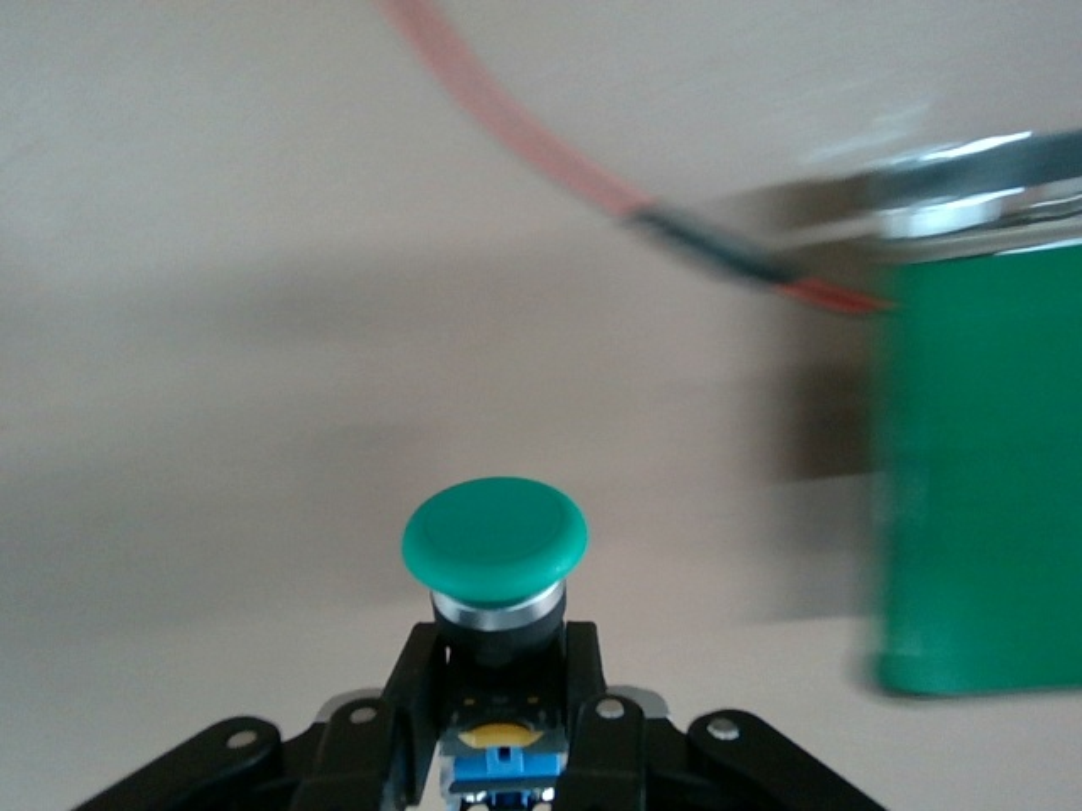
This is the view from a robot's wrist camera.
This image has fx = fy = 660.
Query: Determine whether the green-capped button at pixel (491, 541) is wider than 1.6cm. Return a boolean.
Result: true
